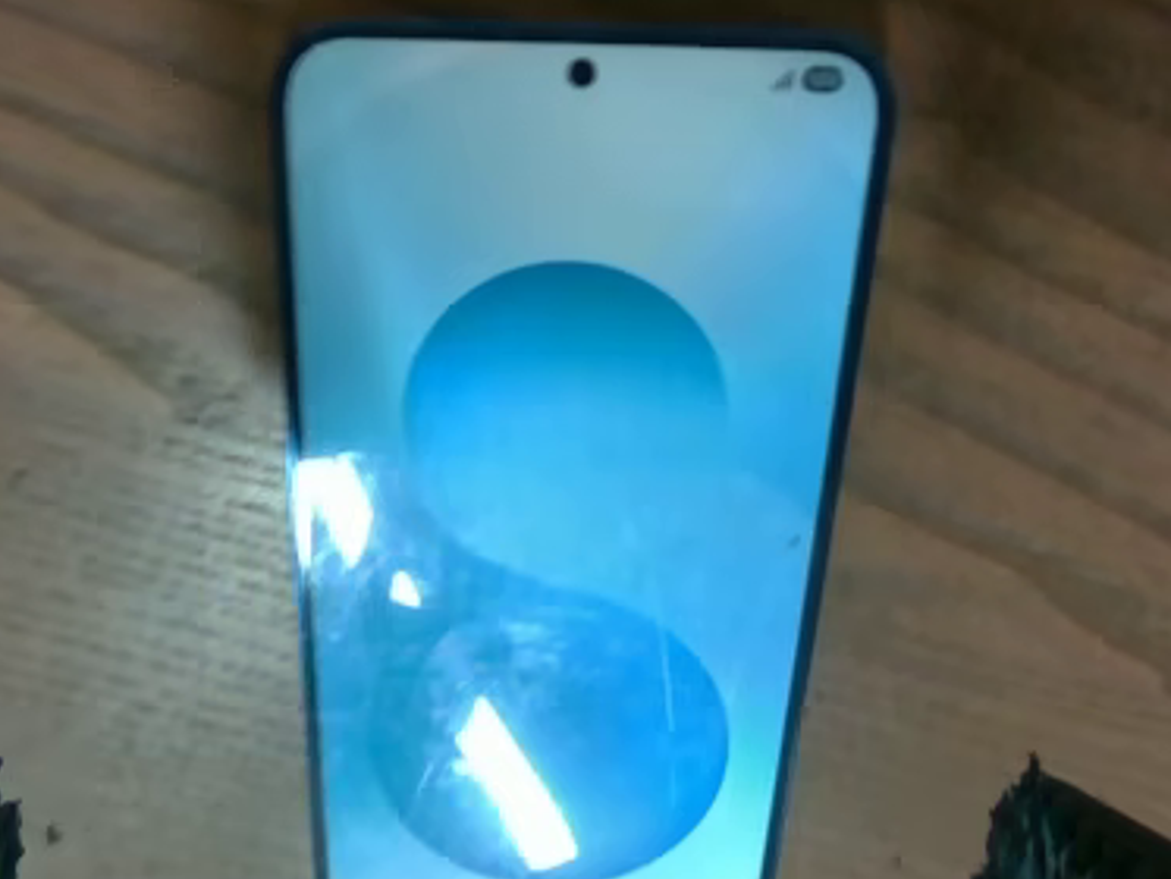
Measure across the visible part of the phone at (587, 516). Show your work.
Physical size ≈ 7.5 cm
Edge pixels: (292, 509), (829, 522)
Size in pixels = √((829 − 292)² + (522 − 509)²) = 537 px
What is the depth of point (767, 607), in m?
0.147
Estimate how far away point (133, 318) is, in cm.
14.2
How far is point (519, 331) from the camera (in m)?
0.132
